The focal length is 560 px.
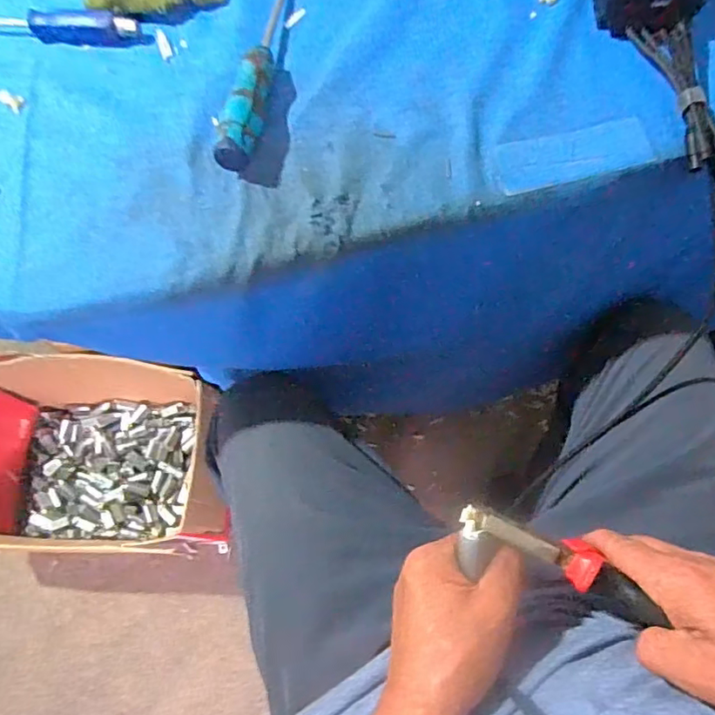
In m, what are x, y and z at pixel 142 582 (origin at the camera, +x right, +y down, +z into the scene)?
(-0.362, 0.386, 0.956)

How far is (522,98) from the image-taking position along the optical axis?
1.447 feet

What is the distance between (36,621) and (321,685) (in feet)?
2.650

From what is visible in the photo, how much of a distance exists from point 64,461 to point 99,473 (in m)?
0.073

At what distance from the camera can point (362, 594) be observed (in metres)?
0.401

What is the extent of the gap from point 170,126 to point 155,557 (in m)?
0.741

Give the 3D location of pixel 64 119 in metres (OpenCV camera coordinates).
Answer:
(-0.230, -0.185, 0.500)

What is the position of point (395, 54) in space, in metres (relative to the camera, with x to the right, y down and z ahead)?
(0.034, -0.239, 0.478)

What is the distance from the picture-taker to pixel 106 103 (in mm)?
502

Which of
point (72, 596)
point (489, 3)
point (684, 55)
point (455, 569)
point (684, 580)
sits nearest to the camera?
point (684, 580)

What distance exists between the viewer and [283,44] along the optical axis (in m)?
0.502

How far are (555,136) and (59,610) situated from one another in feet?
3.337

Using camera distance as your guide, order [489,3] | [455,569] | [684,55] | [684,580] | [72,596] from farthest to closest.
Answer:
[72,596]
[489,3]
[684,55]
[455,569]
[684,580]

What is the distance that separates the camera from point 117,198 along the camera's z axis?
0.461 meters

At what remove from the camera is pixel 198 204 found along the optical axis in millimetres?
450

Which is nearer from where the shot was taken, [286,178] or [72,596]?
[286,178]

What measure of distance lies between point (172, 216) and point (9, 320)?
0.461ft

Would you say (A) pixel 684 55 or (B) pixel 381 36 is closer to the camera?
(A) pixel 684 55

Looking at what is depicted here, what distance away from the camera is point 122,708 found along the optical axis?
91.0 cm

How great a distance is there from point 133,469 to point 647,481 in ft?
2.833

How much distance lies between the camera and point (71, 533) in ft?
3.297

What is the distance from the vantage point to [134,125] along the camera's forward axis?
1.593ft

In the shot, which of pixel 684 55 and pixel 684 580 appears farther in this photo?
pixel 684 55
